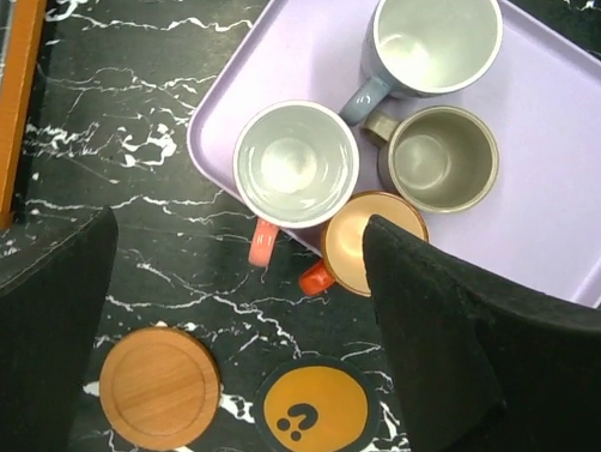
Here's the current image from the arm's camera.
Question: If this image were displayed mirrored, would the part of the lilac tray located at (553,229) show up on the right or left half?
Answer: left

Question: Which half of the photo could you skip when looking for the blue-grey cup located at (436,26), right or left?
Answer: left

